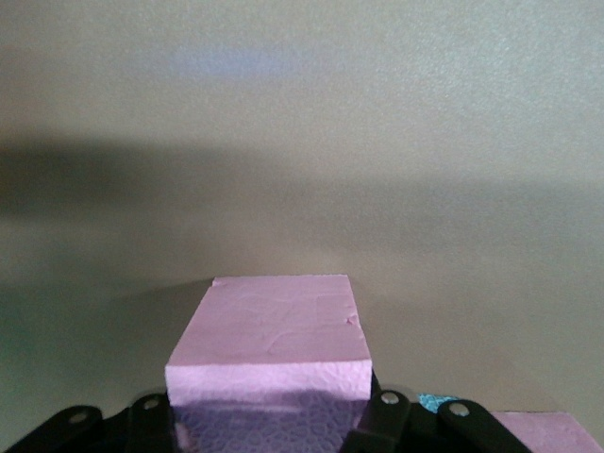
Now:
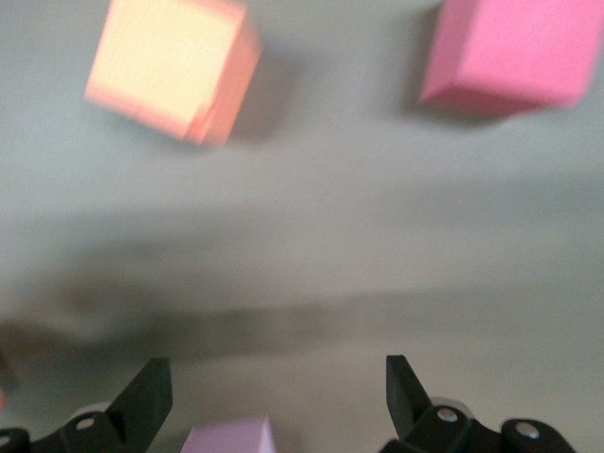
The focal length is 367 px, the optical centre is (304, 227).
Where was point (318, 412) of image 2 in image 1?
[435, 281]
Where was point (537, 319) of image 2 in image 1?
out of view
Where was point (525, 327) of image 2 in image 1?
out of view
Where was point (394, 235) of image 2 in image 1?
out of view
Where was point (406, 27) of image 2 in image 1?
out of view
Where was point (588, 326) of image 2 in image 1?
out of view
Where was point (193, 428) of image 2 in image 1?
[217, 278]
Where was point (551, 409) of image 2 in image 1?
out of view
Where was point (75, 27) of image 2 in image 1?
out of view
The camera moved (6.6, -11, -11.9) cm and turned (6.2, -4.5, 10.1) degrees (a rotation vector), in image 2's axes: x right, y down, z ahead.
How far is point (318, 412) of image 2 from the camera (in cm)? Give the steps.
In image 1: (435, 281)
Lens distortion: small
With the camera's turn undone = (435, 281) rotated by (-6.2, 4.5, -10.1) degrees = (483, 297)
Parallax in x = 483 - 318 = 165 px
Pixels from centre = 483 - 304 = 179 px
Depth = (focal length × move right - pixels from centre × move ahead) / parallax = (367 × 6.6 - 179 × (-11.9)) / 165 = (2422.2 - (-2130.1)) / 165 = 4552.3 / 165 = 27.6 cm
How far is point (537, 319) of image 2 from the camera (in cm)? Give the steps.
In image 1: out of view, so can't triangulate
Estimated depth ≈ 25.6 cm
